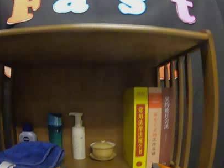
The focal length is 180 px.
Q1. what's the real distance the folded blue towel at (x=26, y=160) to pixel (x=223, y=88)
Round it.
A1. 1.38 m

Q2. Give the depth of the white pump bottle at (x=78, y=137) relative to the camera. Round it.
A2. 0.59 m

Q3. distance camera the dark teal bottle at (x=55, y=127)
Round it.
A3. 0.58 m

